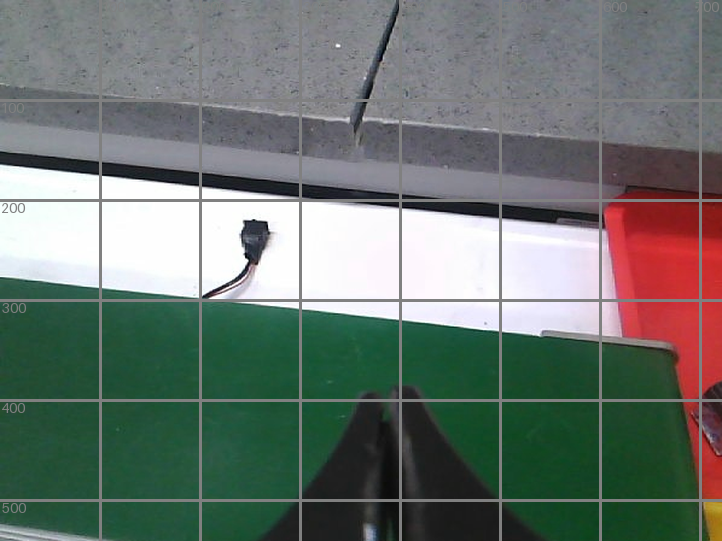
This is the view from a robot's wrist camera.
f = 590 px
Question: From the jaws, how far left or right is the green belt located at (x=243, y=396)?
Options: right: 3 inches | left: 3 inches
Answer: left: 3 inches

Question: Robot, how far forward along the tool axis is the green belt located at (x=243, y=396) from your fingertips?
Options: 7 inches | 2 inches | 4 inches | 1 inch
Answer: 7 inches

